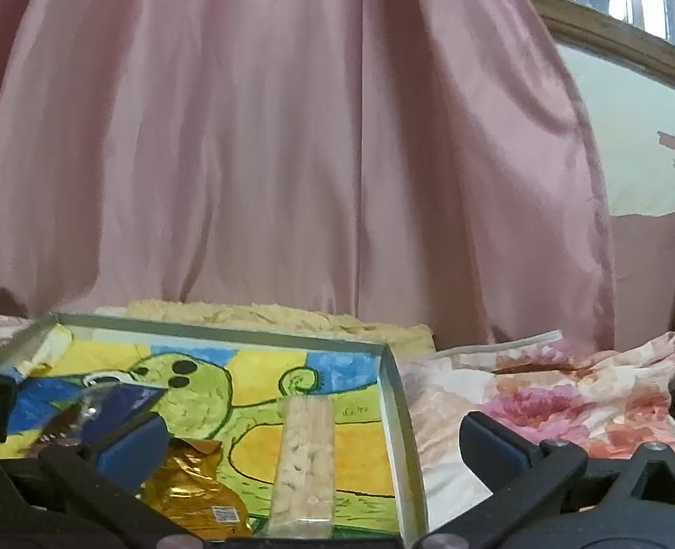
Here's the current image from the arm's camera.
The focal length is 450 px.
[request] Estimate how far the pink curtain located at (x=247, y=131) lies from pixel (x=451, y=246) in the physical scene. [centimetres] Answer in a sentence.
[reply] The distance from pixel (x=451, y=246) to the pink curtain located at (x=247, y=131) is 29.2 cm.
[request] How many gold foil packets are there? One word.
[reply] One
[request] So how far away from us is the pink curtain located at (x=247, y=131) in this picture, in centimetres? Answer in a sentence.
[reply] The z-distance from the camera to the pink curtain located at (x=247, y=131) is 53.7 cm.
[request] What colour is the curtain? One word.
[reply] Pink
[request] How much distance separates the camera from pixel (x=451, y=246), in centimetres? Answer in a sentence.
[reply] Pixel (x=451, y=246) sits 55.7 cm from the camera.
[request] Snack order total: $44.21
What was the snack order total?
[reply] The snack order total was $44.21.
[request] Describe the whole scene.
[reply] A shallow box with a brightly painted cartoon-like picture inside holds several packets, resting in front of a large hanging curtain. Floral fabric lies to the right, and dark gripper parts show along the bottom edge. Part of a wall and a window are visible at the upper right.
